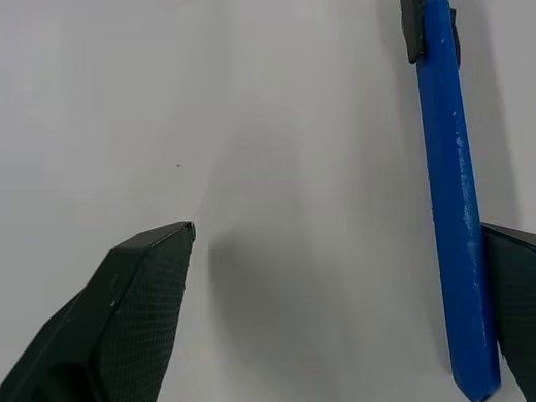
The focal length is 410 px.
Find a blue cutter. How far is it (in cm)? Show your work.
Pixel: (450, 159)
Edge pixels: (429, 179), (472, 174)
Size in the image = √((472 - 429)² + (179 - 174)²) = 43 px
Actual size ≈ 1.0 cm
Distance = focal length · actual size / size in the image = 410 · 1.0 / 43 = 9.5 cm
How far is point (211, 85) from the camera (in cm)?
12.4
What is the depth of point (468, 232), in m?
0.090
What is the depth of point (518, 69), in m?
0.111
